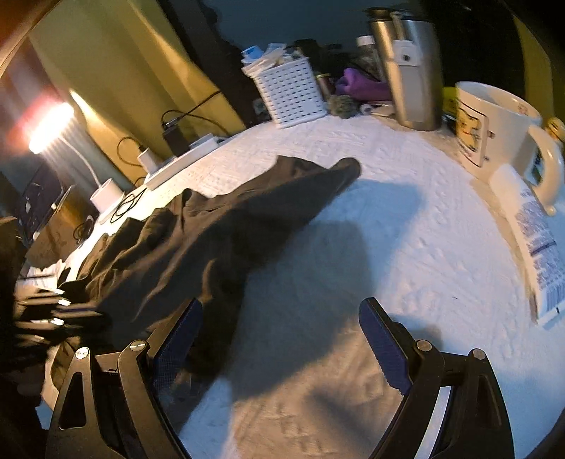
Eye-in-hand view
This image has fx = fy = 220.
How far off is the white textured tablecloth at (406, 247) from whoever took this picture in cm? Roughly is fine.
13cm.
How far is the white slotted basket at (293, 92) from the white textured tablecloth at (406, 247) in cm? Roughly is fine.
31cm.
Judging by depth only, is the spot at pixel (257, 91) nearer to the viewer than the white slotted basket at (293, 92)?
No.
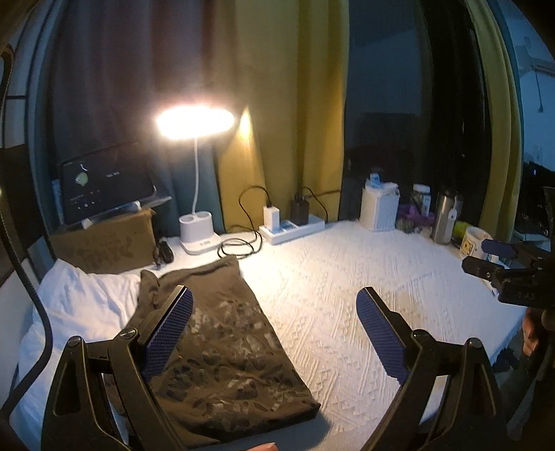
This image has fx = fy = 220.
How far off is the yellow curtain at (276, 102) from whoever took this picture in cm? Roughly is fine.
46cm.
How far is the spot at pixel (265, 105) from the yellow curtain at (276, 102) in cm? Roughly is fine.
3cm.
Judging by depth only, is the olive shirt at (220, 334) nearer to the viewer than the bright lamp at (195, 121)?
Yes.
